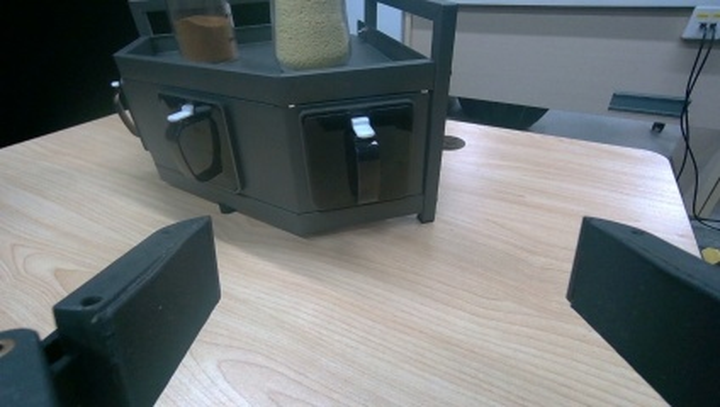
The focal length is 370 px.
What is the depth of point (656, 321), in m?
0.07
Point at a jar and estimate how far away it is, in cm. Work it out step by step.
Position in the image: (311, 31)
Edges: (274, 35), (348, 35)
Size in pixels = 348 - 274 = 74 px
Real size: about 6.8 cm
Depth = focal length * real size / size in pixels = 370 * 6.8 / 74 = 34.0 cm
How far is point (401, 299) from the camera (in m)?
0.30
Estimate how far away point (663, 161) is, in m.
0.51
